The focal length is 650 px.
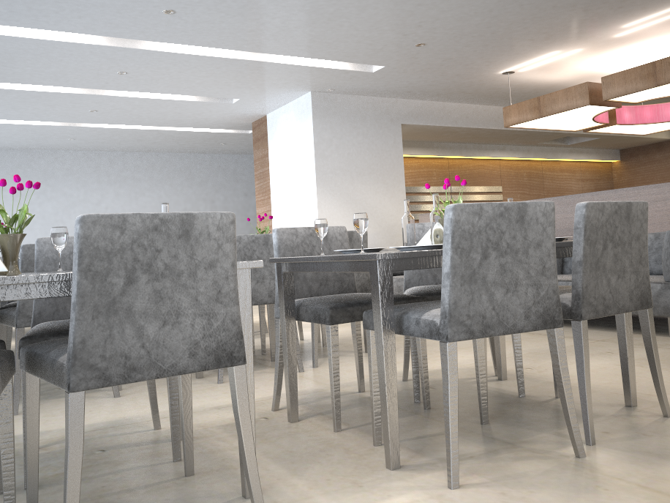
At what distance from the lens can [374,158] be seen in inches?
307

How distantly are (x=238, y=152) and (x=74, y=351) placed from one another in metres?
10.4

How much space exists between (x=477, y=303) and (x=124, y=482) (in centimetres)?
117

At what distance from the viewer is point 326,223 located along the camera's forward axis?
8.14 feet

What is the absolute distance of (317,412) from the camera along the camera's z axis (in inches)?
105

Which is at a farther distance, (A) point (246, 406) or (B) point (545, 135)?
(B) point (545, 135)

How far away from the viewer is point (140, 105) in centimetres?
762

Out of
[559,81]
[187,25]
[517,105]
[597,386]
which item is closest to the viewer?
[597,386]

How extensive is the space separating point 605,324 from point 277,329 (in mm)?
2988

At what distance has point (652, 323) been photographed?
2.31 meters

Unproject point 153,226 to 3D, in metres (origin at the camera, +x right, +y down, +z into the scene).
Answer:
(-0.41, -0.06, 1.47)

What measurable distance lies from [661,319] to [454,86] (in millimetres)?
3802

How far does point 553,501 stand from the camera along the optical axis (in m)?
1.65

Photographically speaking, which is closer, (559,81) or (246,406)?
(246,406)

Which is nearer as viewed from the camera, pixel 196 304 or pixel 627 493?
pixel 196 304

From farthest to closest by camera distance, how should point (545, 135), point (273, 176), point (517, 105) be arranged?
point (545, 135), point (273, 176), point (517, 105)

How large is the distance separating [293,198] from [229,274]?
6.37 metres

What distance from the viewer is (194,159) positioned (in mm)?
11343

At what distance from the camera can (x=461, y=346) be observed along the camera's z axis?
412 centimetres

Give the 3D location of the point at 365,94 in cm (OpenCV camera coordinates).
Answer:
(37, -189, 771)

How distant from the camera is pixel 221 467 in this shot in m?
2.06

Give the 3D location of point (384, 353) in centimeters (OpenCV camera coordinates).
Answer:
(15, 30, 193)

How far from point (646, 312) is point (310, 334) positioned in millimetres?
3135
